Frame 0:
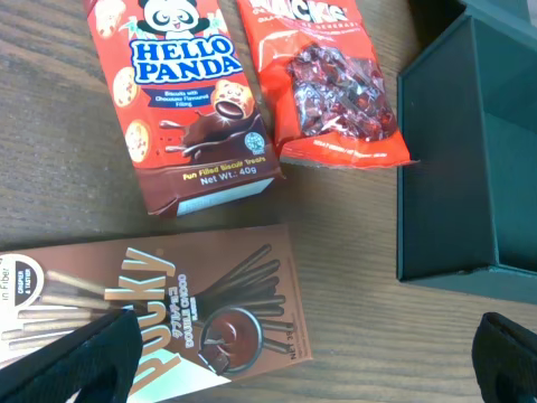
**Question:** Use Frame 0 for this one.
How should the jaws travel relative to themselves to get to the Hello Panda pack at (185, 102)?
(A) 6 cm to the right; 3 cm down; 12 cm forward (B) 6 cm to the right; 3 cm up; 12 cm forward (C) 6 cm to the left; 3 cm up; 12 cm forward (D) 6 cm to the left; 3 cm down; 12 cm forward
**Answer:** (C)

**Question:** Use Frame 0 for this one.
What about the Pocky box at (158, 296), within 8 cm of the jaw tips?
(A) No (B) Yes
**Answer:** (A)

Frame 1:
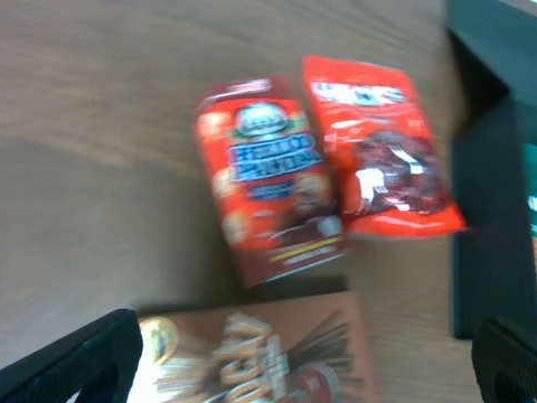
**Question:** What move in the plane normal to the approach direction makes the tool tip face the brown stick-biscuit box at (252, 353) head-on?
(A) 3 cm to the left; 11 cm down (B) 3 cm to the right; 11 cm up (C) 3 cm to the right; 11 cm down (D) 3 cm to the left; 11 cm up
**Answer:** (A)

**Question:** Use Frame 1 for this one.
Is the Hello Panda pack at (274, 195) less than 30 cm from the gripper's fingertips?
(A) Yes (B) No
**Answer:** (A)

